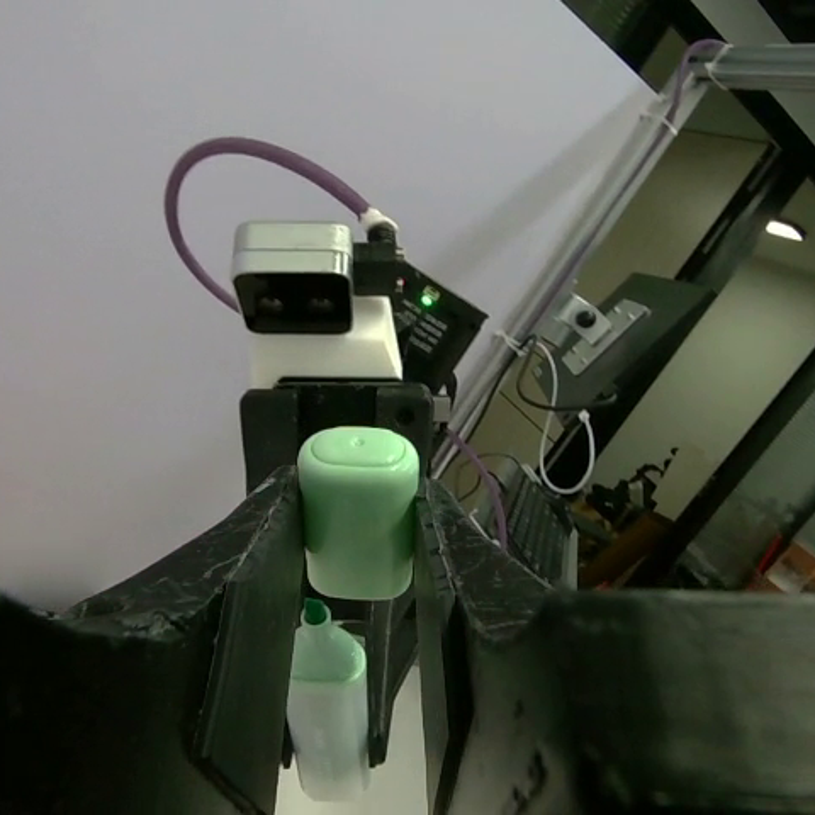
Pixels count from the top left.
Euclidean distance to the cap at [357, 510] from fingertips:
2.4 centimetres.
